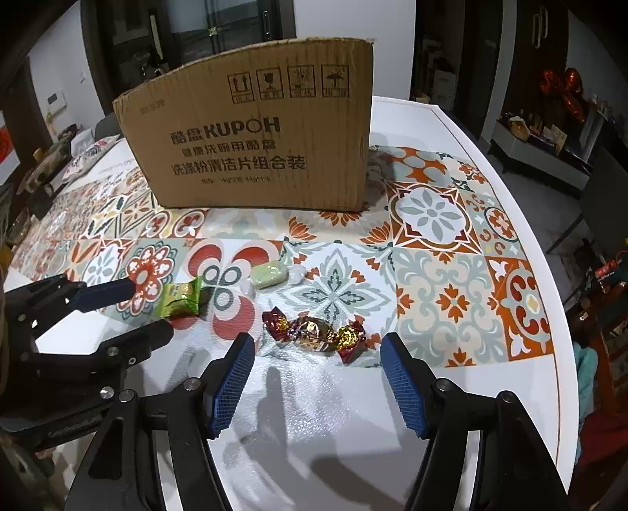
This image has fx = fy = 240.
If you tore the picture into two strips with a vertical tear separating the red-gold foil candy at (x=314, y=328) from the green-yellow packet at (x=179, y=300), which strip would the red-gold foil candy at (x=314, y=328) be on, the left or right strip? right
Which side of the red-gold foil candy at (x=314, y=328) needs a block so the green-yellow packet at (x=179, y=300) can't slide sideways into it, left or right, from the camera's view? left
